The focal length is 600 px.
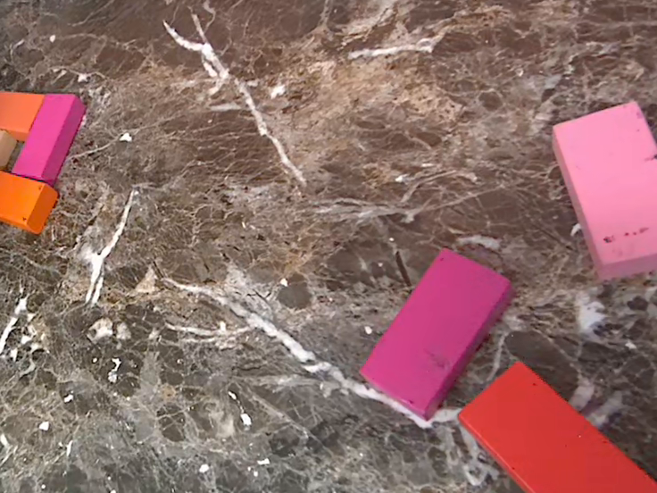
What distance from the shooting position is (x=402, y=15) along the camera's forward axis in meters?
0.349

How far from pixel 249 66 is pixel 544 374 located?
21.8cm

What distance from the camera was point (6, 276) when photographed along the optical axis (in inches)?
13.77

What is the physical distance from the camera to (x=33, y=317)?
0.331 m

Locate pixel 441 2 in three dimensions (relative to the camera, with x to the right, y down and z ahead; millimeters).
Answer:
(52, -117, 346)

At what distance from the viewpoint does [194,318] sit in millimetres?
306

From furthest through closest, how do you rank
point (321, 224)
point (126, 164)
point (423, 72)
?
1. point (126, 164)
2. point (423, 72)
3. point (321, 224)

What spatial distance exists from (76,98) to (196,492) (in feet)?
0.832

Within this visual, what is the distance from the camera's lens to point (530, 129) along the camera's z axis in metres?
0.305

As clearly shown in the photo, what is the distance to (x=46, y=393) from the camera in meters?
0.308

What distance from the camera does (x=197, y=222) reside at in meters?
0.329

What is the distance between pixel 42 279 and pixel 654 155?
0.302 metres

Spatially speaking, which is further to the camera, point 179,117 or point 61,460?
point 179,117

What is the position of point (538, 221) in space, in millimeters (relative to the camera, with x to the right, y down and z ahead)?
(80, -9, 287)

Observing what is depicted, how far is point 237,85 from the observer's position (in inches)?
14.26

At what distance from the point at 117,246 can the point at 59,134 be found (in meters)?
0.094

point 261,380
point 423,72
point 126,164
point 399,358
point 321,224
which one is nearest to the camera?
point 399,358

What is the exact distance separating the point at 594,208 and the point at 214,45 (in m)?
0.228

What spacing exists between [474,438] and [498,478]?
15mm

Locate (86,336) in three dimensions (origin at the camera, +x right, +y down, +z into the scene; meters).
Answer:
(-0.136, 0.048, 0.316)

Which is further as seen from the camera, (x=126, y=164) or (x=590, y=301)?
(x=126, y=164)

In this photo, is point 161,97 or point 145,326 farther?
point 161,97

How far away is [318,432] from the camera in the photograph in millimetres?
269
